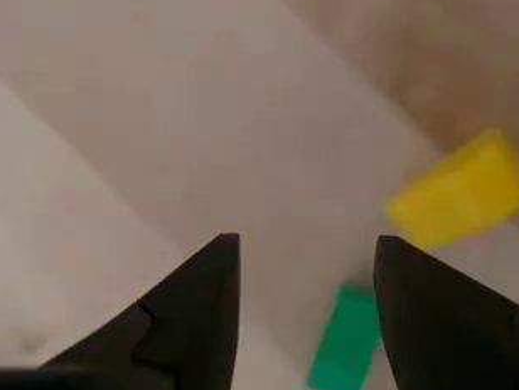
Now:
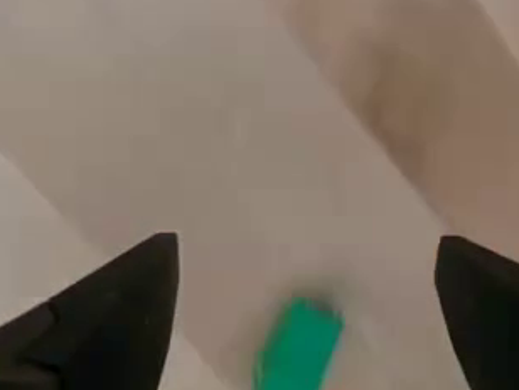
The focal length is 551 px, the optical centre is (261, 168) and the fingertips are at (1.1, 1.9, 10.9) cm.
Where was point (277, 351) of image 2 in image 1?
[326, 335]
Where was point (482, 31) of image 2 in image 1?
out of view
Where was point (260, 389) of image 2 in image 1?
[311, 371]
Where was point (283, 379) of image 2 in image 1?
[333, 365]
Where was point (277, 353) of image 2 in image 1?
[325, 338]
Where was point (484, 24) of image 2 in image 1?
out of view
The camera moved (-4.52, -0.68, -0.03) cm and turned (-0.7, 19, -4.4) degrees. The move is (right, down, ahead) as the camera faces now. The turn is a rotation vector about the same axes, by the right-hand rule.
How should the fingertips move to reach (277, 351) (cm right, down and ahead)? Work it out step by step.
In image 1: (326, 335)
Lens distortion: small
Corrected for the turn = (326, 335) rotated by (0.7, -19, 4.4) degrees = (128, 328)
Disparity in x = 128 - 277 = -149 px
Pixels from centre = 128 - 261 = -133 px
Depth = (focal length * move right - pixels from centre * move ahead) / disparity = (551 * (-4.52) - (-133) * (-0.03)) / (-149) = (-2490.52 - 3.99) / (-149) = -2494.51 / (-149) = 16.7 cm
Right of the camera = (x - centre x) * depth / focal length = (277 - 261) * 16.7 / 551 = 0.5 cm
Down from the camera = (y - centre y) * depth / focal length = (351 - 168) * 16.7 / 551 = 5.5 cm
From the fingertips = (right, down, depth) - fingertips = (0.5, 5.5, 16.7) - (1.1, 1.9, 10.9) = (-0.6, 3.6, 5.8) cm
Between the fingers? no
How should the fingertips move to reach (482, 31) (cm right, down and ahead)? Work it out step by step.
In image 1: out of view, so can't triangulate
Depth ~ 15.7 cm
Right of the camera = (x - centre x) * depth / focal length = (482 - 261) * 15.7 / 551 = 6.3 cm
Down from the camera = (y - centre y) * depth / focal length = (31 - 168) * 15.7 / 551 = -3.9 cm
From the fingertips = (right, down, depth) - fingertips = (6.3, -3.9, 15.7) - (1.1, 1.9, 10.9) = (5.2, -5.8, 4.8) cm
Between the fingers? no
